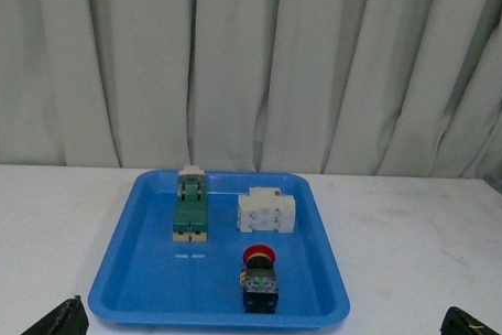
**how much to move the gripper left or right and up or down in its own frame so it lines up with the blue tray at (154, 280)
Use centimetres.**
8.0 centimetres left; 25.6 centimetres down

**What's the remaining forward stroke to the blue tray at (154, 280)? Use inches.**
12.7 inches

